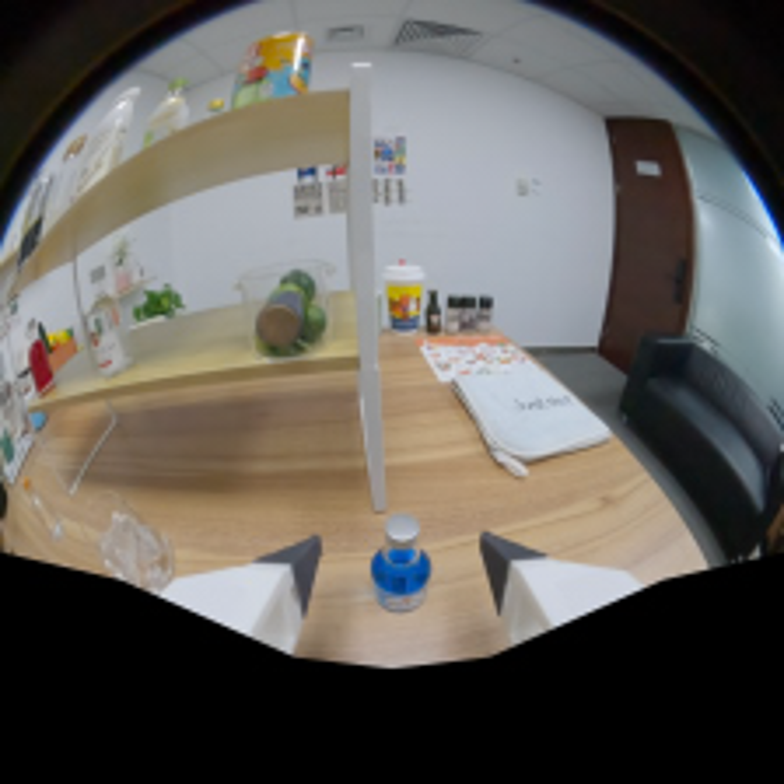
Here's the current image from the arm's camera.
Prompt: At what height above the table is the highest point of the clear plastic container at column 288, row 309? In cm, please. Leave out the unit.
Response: 21.4

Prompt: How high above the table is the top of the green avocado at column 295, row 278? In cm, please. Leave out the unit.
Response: 21.2

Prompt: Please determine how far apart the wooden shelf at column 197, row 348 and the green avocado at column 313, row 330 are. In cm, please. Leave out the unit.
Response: 11.4

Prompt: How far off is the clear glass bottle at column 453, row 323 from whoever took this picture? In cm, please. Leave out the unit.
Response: 66.1

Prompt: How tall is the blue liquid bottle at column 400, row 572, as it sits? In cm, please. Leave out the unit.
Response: 10.0

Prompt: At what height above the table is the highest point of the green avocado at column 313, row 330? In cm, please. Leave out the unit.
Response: 18.9

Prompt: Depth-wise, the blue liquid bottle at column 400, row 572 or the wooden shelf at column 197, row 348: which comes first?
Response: blue liquid bottle

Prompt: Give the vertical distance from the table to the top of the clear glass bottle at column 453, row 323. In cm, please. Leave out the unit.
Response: 8.0

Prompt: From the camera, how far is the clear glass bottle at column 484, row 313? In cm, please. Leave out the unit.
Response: 65.7

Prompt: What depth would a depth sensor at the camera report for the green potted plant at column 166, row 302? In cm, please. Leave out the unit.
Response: 109.9

